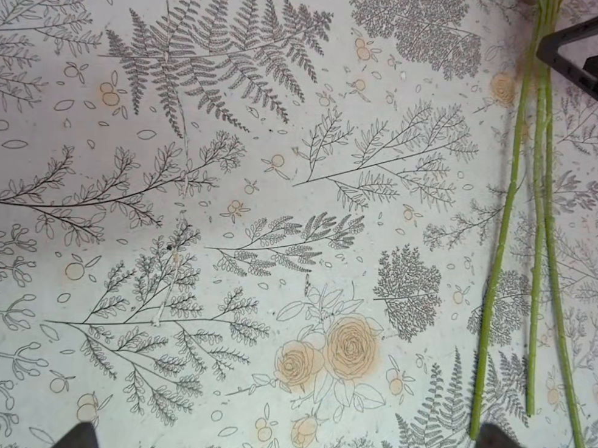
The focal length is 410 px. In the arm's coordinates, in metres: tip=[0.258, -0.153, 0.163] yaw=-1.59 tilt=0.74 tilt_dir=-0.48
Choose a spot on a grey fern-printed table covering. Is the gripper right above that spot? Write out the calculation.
Grey fern-printed table covering: pixel (116, 109)
Where the gripper would land: (193, 349)
Error right in the image ≈ -0.048 m
Error up in the image ≈ 0.125 m
Image right, in the arm's axes = (cos(yaw), sin(yaw)) = (cos(-1.59), sin(-1.59)) = (-0.019, -1.000)
Image up, in the arm's axes = (-sin(yaw), cos(yaw)) = (1.000, -0.019)
Move = error right × image right + error up × image up = -0.048 × (-0.019, -1.000) + 0.125 × (1.000, -0.019) = (0.126, 0.046) m
Target = tip + move = (0.258, -0.153) + (0.126, 0.046) = (0.384, -0.107) m
Distance to move = √(0.126² + 0.046²) = 0.134 m
Lined up (within 0.02 m)? 0.134 ≥ 0.02, so no
